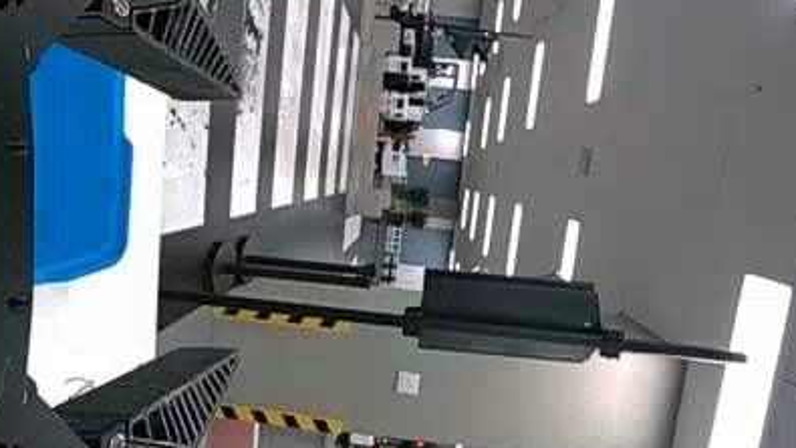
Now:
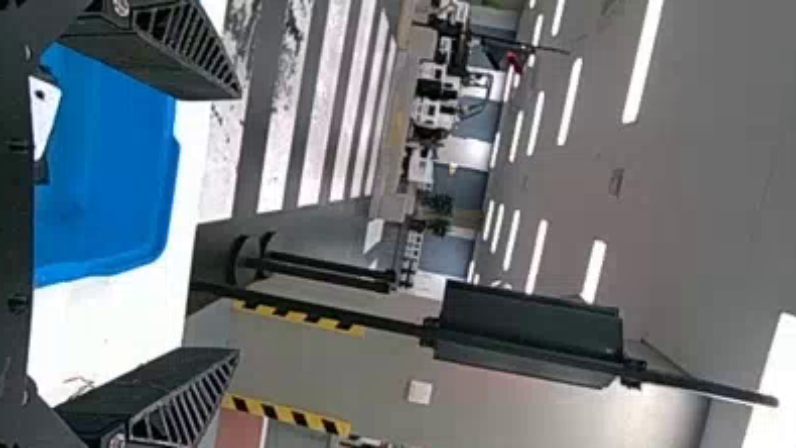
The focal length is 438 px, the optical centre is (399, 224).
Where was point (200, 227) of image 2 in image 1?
[171, 235]
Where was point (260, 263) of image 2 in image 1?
[239, 268]
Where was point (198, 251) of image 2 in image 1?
[170, 259]
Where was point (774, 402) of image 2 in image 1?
[743, 358]
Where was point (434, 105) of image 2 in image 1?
[402, 98]
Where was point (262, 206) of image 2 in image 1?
[235, 211]
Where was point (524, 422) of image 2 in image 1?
[512, 402]
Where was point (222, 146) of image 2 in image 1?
[187, 151]
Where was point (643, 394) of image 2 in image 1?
[623, 364]
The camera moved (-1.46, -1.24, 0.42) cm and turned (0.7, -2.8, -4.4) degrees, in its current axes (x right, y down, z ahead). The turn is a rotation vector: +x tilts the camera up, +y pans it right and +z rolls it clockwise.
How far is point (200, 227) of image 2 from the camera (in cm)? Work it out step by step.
In image 1: (171, 235)
Lens distortion: small
Corrected for the turn = (171, 235) rotated by (-0.7, 2.8, 4.4) degrees = (197, 224)
Disparity in x = 197 - 200 = -3 px, too small to triangulate
Estimated depth ≈ 206.3 cm
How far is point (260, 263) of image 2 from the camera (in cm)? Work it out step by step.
In image 1: (239, 268)
Lens distortion: small
Corrected for the turn = (239, 268) rotated by (-0.7, 2.8, 4.4) degrees = (260, 261)
Disparity in y = 261 - 263 = -2 px, too small to triangulate
Estimated depth ≈ 256.4 cm
